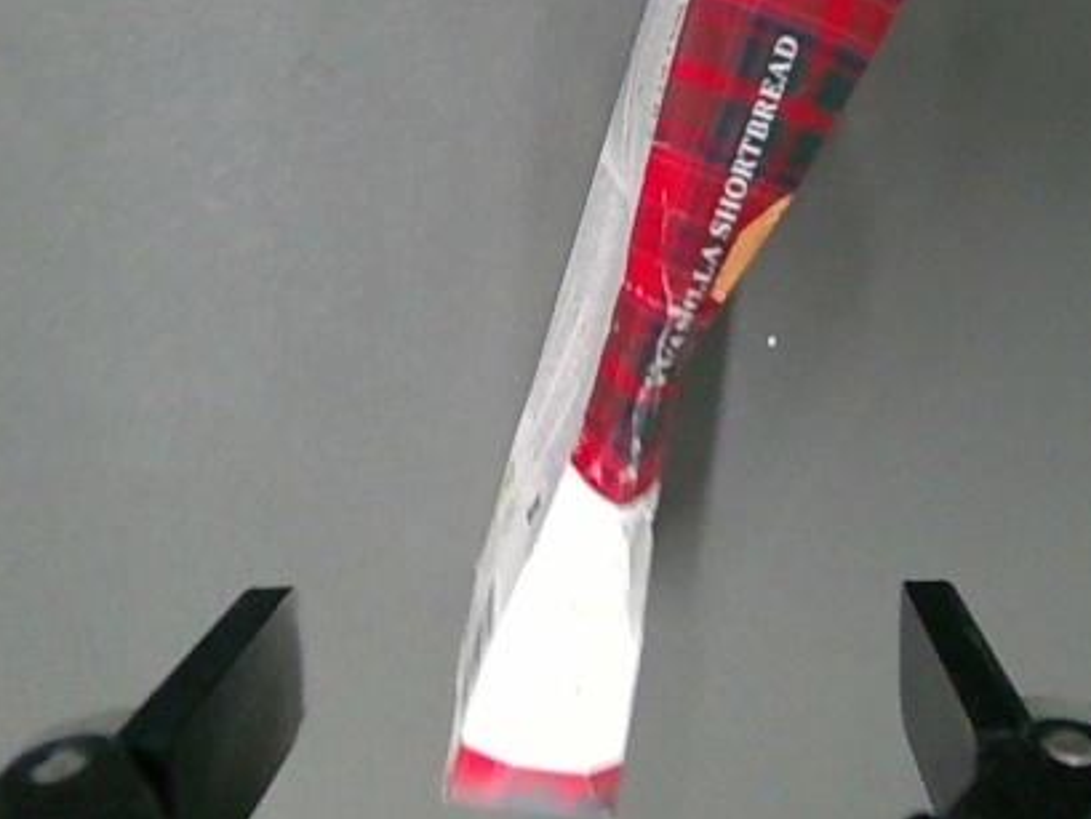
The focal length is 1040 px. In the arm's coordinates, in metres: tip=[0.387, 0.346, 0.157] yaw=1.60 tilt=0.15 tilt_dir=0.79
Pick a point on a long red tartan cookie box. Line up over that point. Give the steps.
Long red tartan cookie box: pixel (772, 6)
Spot straight below the gripper: (580, 434)
Gap right in the picture ~ 0.039 m
Gap up in the picture ~ 0.088 m
Picture right, in the arm's axes = (cos(yaw), sin(yaw)) = (cos(1.60), sin(1.60)) = (-0.029, 1.000)
Picture up, in the arm's axes = (-sin(yaw), cos(yaw)) = (-1.000, -0.029)
Move = gap right * picture right + gap up * picture up = 0.039 * (-0.029, 1.000) + 0.088 * (-1.000, -0.029) = (-0.089, 0.036) m
Goal = tip + move = (0.387, 0.346) + (-0.089, 0.036) = (0.298, 0.382) m
Distance to move = sqrt((-0.089)**2 + 0.036**2) = 0.096 m
Lined up before moving (within 0.02 m)? 0.096 >= 0.02, so no
